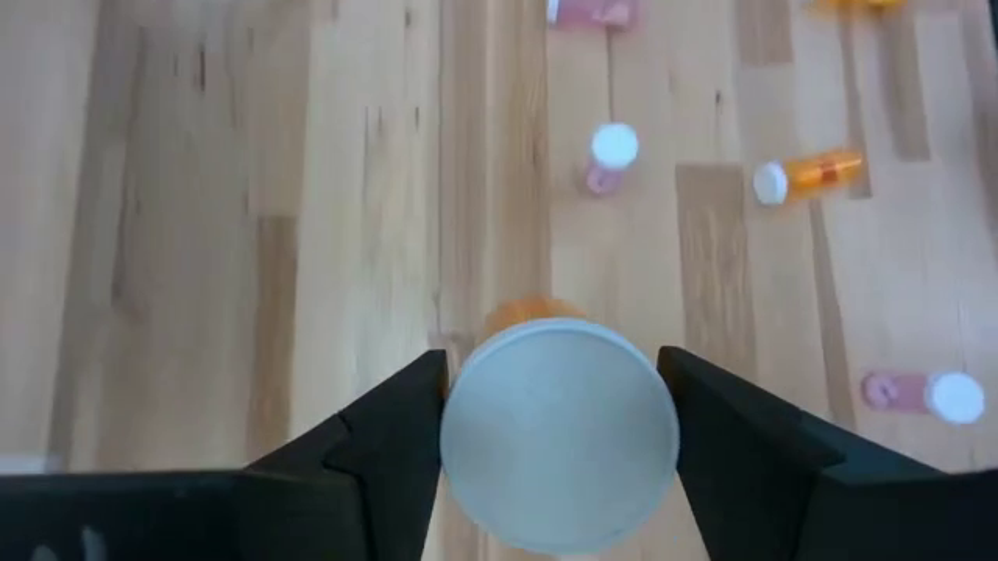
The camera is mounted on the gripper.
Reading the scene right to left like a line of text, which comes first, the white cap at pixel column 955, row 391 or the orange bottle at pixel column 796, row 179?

the white cap

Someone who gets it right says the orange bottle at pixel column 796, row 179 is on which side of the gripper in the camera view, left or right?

right

